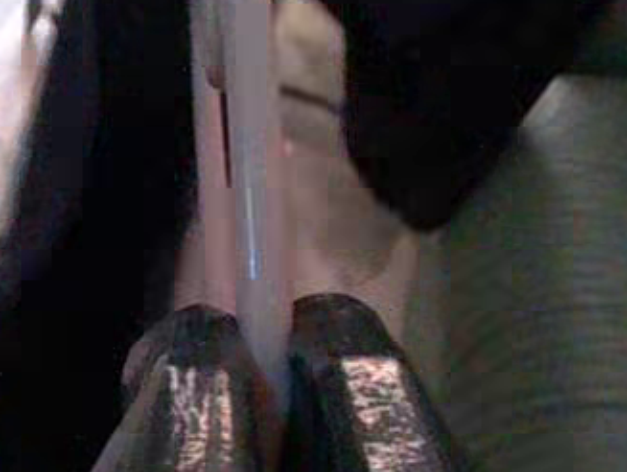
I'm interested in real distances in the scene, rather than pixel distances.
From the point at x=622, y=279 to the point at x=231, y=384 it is 601 mm.
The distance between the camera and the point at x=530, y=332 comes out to 614 mm.
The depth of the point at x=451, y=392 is 670 mm.
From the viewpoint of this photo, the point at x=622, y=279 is 622 mm away.
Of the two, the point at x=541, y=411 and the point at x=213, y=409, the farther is the point at x=541, y=411.
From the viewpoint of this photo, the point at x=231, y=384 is 70 mm away.
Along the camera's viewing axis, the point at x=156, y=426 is 65 mm out.
